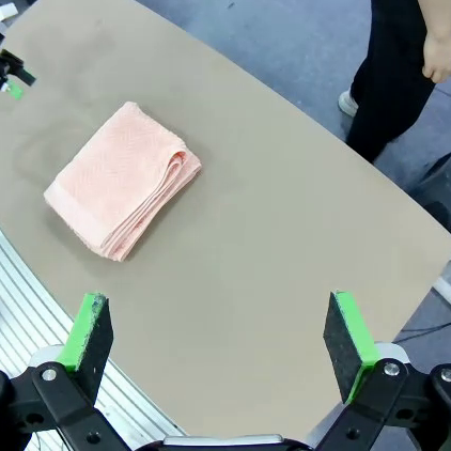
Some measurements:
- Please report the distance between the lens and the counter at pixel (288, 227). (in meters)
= 0.687
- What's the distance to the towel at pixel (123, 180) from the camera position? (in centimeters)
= 68.9
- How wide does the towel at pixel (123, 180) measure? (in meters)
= 0.252
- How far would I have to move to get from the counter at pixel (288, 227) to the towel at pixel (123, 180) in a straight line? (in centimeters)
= 30.9
